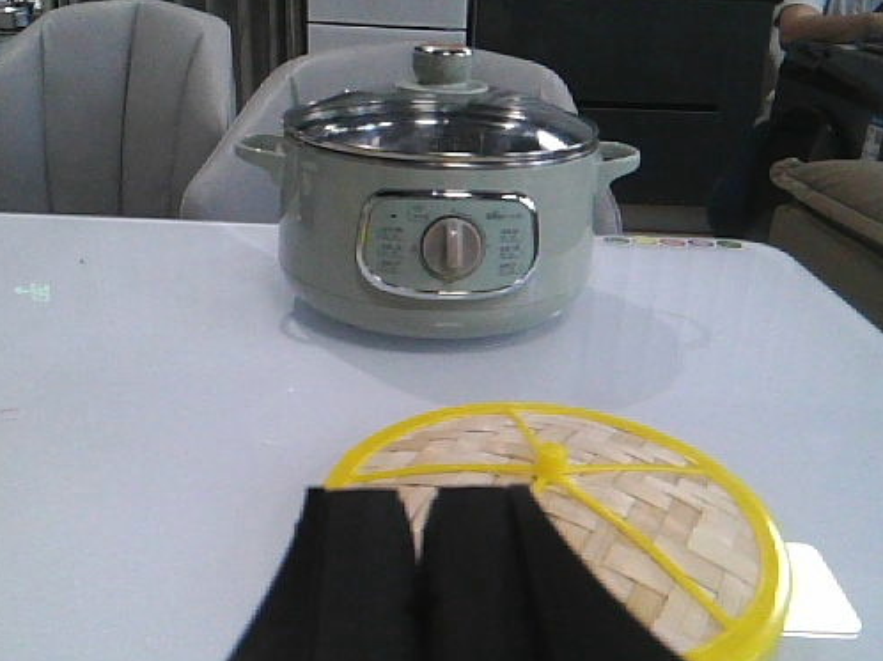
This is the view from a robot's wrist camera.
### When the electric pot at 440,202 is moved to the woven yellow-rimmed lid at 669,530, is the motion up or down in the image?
down

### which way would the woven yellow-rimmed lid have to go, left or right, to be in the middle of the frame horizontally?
left

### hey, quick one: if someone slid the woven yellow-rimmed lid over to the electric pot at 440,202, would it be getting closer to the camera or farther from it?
farther

